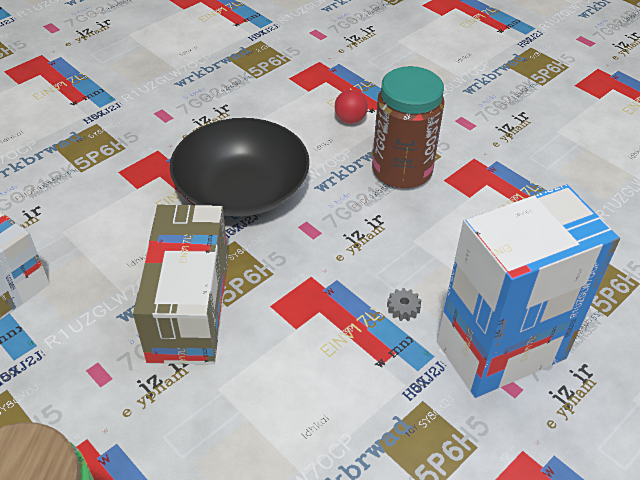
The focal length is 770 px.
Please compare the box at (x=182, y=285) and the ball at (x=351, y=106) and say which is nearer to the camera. box
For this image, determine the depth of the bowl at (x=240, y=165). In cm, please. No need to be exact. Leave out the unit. 86
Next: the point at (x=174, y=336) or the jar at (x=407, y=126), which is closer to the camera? point at (x=174, y=336)
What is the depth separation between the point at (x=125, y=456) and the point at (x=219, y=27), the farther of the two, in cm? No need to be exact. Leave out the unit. 42
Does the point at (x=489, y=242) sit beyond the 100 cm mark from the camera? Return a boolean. false
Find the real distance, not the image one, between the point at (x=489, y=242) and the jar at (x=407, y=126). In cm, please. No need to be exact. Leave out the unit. 23
